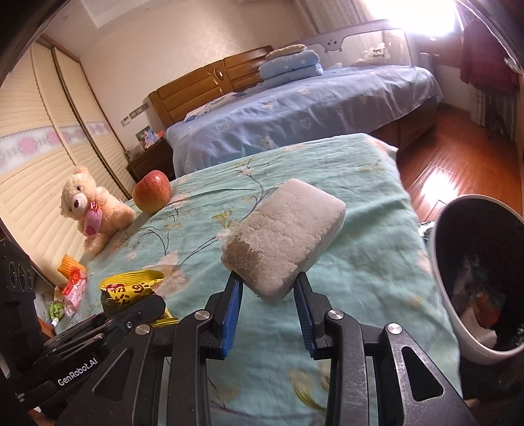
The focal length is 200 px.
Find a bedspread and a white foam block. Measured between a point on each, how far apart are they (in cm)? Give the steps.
Bedspread: at (373, 274), depth ~ 13.9 cm
White foam block: at (281, 240), depth ~ 11.6 cm
Offset across the image ~ 8.1 cm
Depth offset = 13.9 - 11.6 = 2.3 cm
Straight-line distance = sqrt(offset across the image**2 + depth offset**2) = sqrt(8.1**2 + 2.3**2) = 8.4 cm
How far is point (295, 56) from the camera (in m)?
1.199
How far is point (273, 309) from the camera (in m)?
0.152
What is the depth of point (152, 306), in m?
0.127
